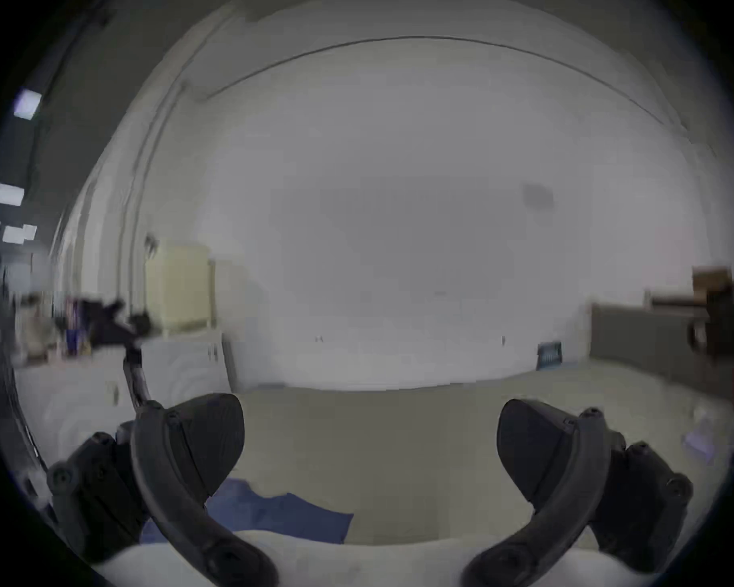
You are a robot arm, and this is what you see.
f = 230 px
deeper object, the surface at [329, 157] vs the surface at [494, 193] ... The surface at [329, 157].
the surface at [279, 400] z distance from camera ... 103.6 cm.
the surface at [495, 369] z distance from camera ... 100.7 cm.
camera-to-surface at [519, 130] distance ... 93.1 cm.
